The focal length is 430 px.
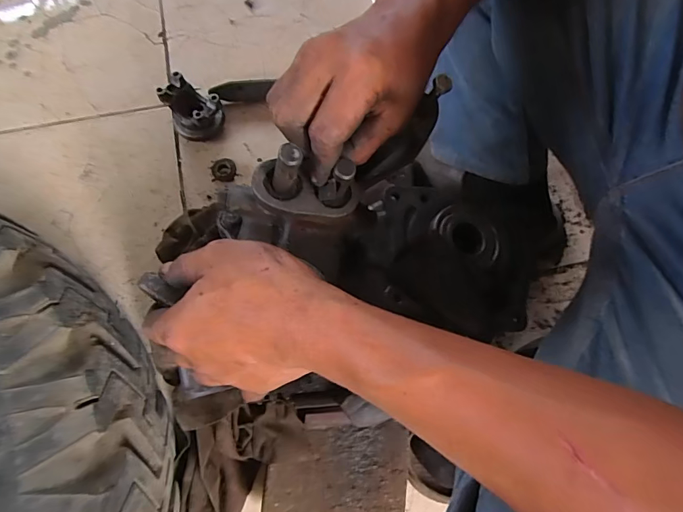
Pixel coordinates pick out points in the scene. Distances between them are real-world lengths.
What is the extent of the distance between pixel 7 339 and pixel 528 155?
1.852ft

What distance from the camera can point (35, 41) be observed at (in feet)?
2.441

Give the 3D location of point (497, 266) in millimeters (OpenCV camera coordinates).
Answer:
(162, 11, 446)

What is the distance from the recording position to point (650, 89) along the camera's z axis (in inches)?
13.96

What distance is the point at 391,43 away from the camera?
0.257 meters

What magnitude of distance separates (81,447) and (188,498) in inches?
7.37

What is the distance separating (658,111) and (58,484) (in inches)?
23.19

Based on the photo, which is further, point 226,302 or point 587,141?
point 587,141

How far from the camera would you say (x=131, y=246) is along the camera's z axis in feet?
2.071

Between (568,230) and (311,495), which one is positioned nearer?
(311,495)

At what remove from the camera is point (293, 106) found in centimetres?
26.7

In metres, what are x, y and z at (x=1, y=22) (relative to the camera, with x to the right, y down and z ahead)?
(-0.591, -0.407, 0.746)

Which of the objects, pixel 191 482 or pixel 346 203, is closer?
pixel 346 203

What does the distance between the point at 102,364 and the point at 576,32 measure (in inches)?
20.72

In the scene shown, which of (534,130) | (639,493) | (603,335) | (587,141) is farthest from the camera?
(534,130)

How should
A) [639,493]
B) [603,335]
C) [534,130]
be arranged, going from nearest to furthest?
[639,493] → [603,335] → [534,130]

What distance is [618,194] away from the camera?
0.365 metres

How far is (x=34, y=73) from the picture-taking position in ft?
2.378

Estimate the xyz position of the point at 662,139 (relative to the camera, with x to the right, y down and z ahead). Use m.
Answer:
(0.262, -0.095, 0.349)

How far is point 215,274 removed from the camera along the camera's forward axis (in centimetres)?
24.3

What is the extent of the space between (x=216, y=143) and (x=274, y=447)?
1.494ft

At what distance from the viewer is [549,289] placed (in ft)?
2.062

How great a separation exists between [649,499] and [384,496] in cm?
39.0
